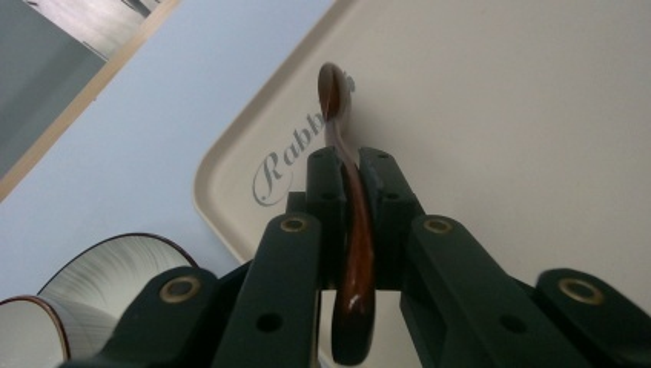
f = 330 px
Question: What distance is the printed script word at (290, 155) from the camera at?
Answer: 0.212 m

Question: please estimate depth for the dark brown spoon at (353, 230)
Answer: 0.088 m

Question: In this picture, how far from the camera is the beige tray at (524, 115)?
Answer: 0.163 m

